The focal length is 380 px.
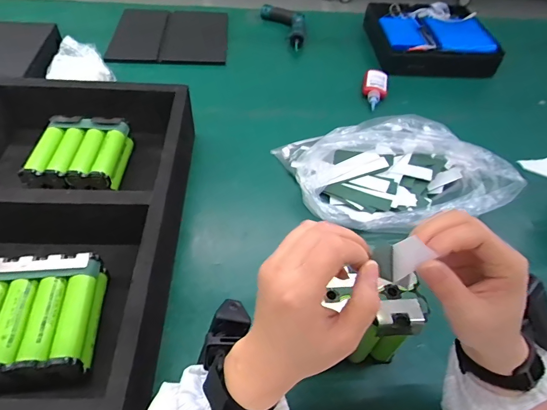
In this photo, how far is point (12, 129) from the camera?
714 mm

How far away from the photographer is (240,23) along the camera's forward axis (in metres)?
1.131

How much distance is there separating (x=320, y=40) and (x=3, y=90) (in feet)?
3.213

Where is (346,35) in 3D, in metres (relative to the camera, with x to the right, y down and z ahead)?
(0.237, -0.552, 1.222)

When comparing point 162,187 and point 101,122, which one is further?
point 101,122

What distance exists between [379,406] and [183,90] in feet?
1.966

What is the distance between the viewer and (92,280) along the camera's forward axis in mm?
482

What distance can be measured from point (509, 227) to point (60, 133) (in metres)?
0.835

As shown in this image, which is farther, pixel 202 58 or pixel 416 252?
pixel 202 58

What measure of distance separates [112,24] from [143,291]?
2.958ft

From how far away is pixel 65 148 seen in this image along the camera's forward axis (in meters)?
0.621

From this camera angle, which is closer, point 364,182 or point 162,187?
point 162,187

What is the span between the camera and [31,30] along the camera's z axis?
34.84 inches

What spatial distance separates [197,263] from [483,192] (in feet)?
1.737

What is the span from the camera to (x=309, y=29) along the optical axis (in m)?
1.324

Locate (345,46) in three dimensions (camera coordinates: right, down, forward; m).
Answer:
(0.240, -0.532, 1.254)

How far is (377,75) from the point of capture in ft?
3.037

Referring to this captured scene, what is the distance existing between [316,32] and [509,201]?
3.028ft

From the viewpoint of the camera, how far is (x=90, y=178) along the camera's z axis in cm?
59.5

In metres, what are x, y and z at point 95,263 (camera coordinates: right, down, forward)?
(-0.233, 0.077, 0.492)

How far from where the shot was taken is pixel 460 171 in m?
0.736

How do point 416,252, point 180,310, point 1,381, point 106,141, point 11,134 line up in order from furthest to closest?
point 11,134, point 106,141, point 180,310, point 1,381, point 416,252

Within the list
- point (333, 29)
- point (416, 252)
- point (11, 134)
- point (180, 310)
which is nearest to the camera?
point (416, 252)
